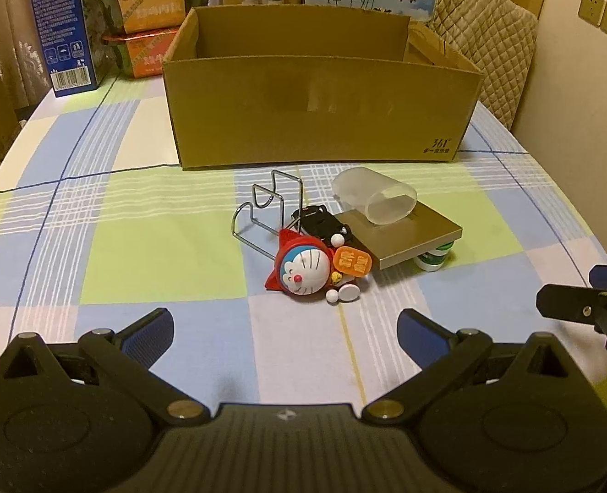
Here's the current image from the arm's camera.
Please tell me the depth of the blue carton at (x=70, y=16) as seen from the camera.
34.0 cm
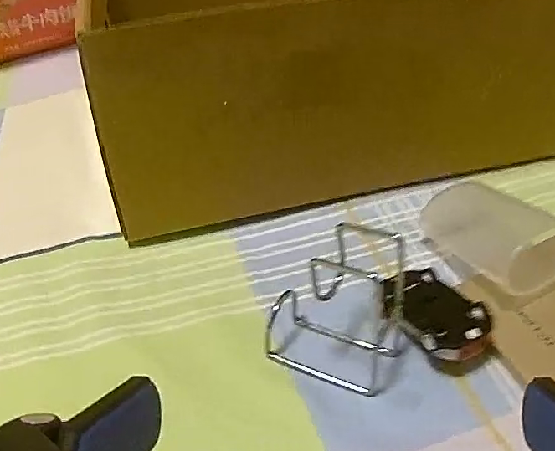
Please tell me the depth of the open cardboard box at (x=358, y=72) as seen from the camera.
30.1 cm
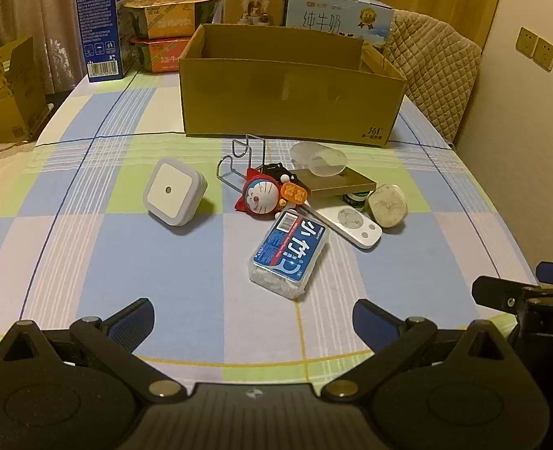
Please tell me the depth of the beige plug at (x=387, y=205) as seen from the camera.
34.8 cm
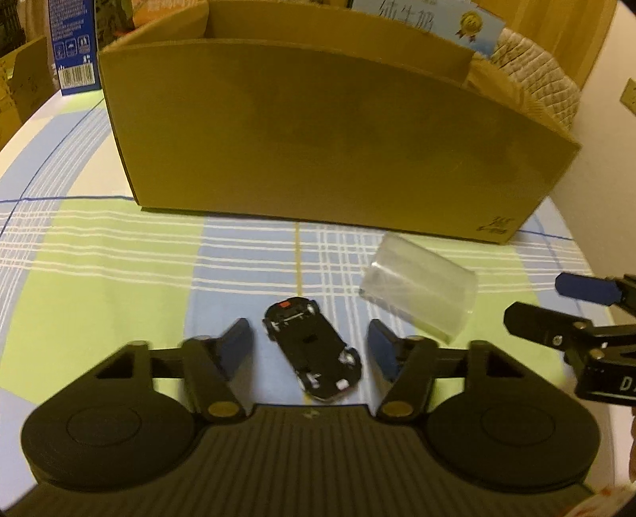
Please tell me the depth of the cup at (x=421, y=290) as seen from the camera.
17.0 cm
